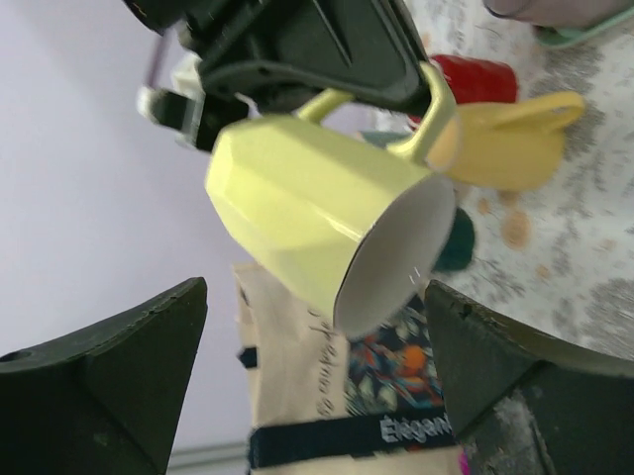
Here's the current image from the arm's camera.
**Question:** If the robot exchanged the positions of the pale yellow-green ceramic mug at (347,218) and the red mug at (474,79), would the pale yellow-green ceramic mug at (347,218) appear on the left or right of the red mug at (474,79)?
**Answer:** Right.

**Question:** To centre the red mug at (474,79) in the photo, should the red mug at (474,79) be slid left or right, as seen from the camera?
**Answer:** Left.

**Question:** With a depth crop keeping only points closer than some threshold, which of the pale yellow-green ceramic mug at (347,218) or the red mug at (474,79) could be kept while the other is removed?
**Answer:** The pale yellow-green ceramic mug.

